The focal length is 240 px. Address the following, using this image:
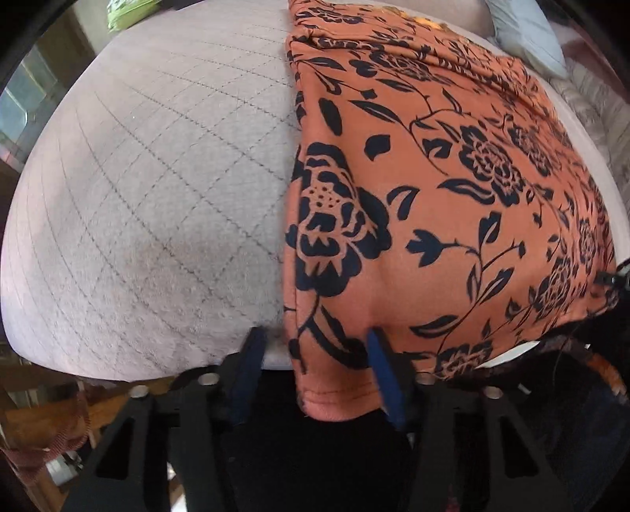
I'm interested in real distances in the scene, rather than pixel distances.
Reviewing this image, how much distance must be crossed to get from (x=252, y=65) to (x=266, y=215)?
0.473 feet

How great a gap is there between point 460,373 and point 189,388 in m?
0.163

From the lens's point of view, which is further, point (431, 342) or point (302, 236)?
point (431, 342)

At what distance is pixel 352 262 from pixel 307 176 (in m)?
0.043

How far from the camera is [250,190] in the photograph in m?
0.112

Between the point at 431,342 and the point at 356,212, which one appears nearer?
the point at 356,212

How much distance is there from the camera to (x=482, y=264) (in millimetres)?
119

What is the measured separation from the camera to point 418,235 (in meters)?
0.114

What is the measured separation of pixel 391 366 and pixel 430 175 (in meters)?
0.102

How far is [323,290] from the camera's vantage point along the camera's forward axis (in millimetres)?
104

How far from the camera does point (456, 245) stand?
0.382 ft

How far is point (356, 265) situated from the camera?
105 millimetres

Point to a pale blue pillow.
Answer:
(528, 35)

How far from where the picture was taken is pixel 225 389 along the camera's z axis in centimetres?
7.0

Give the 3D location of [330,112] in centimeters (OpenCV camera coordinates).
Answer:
(0.8, -8.4, 10.9)

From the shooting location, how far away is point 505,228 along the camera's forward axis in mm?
122

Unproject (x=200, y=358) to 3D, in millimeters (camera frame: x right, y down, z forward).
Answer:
(-55, 43, 103)
